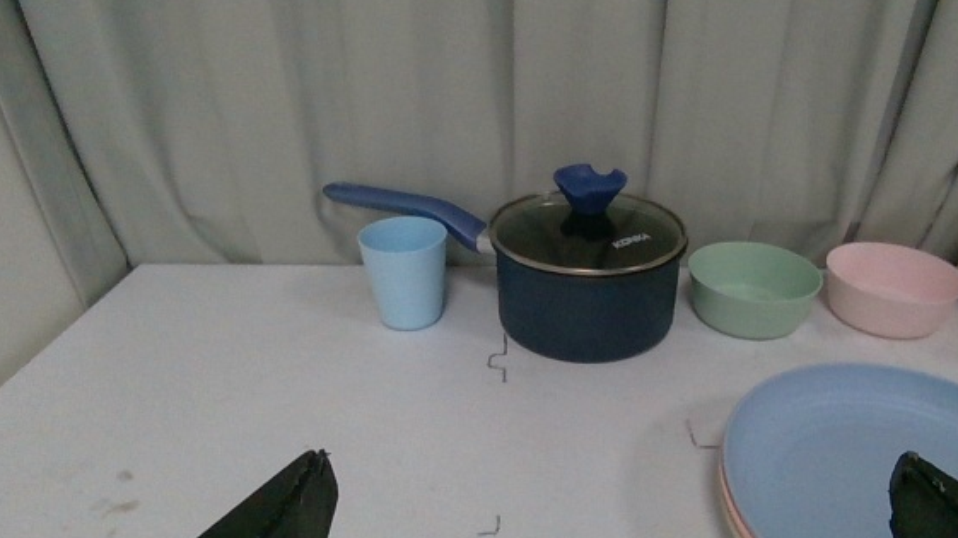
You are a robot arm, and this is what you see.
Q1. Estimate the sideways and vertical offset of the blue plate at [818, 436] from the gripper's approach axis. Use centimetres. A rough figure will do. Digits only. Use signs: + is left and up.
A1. [-19, -24]

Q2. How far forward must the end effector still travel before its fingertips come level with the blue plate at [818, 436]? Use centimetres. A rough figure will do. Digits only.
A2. 29

